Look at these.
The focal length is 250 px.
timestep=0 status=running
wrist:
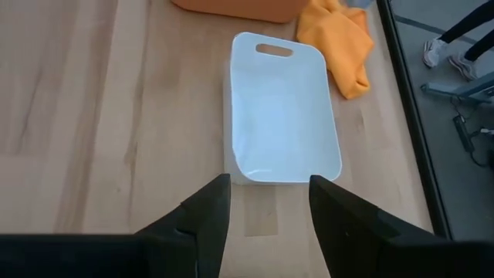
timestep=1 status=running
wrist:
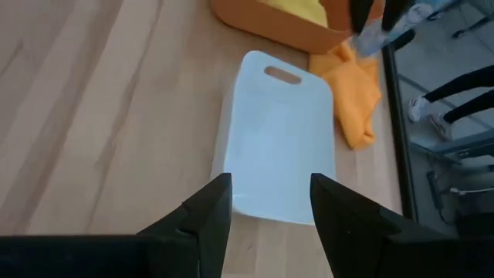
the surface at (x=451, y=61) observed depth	3041 mm
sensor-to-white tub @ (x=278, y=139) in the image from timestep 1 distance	379 mm
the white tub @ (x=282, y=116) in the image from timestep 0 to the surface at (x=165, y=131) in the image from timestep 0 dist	178 mm
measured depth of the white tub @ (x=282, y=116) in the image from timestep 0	400 mm
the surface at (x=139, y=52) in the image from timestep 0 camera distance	355 mm
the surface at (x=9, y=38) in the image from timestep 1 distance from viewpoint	262 mm
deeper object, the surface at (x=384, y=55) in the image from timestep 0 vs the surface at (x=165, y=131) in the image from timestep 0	the surface at (x=384, y=55) in the image from timestep 0
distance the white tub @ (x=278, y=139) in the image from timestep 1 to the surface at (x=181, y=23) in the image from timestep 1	222 mm
